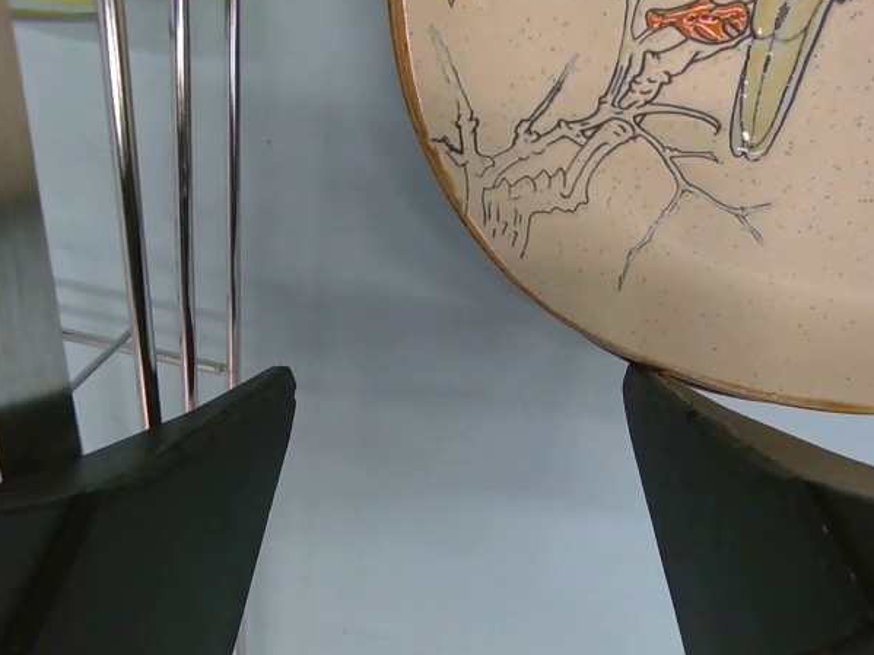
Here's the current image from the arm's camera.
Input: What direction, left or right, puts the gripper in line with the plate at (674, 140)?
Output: right
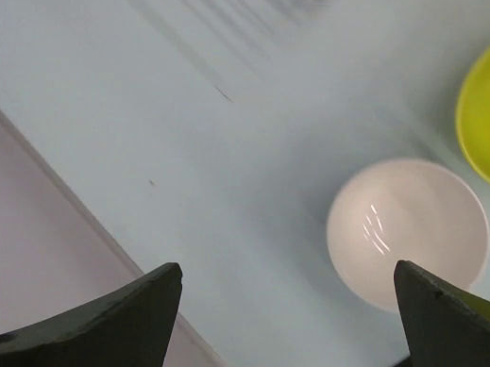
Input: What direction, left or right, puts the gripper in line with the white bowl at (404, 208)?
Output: right
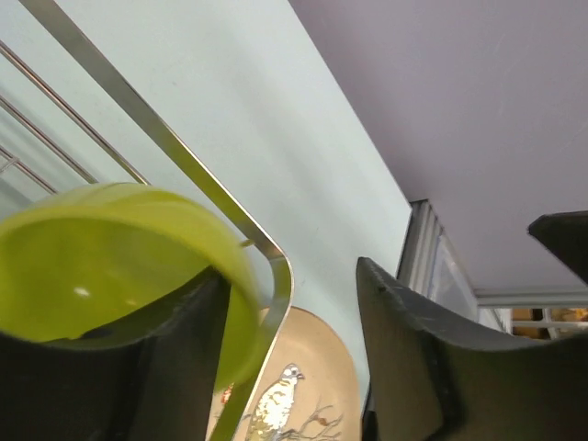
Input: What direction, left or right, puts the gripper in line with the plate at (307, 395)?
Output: right
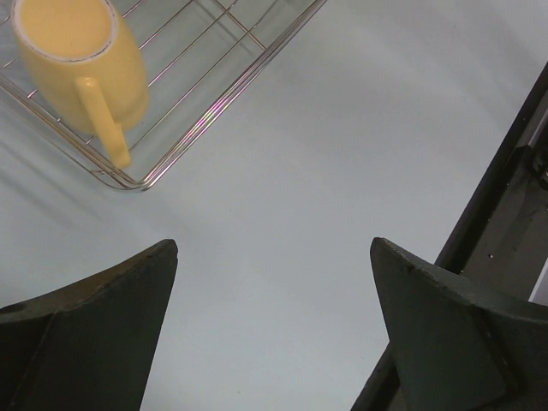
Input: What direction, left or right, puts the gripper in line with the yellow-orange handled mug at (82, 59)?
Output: left
